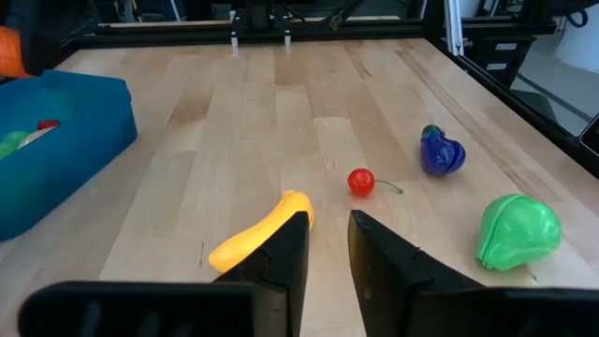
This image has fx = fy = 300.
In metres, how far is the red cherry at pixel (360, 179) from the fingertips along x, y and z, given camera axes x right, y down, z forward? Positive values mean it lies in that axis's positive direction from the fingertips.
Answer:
(0.044, -0.012, 0.170)
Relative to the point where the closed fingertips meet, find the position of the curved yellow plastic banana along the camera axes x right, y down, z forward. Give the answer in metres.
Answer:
(-0.055, 0.035, 0.105)
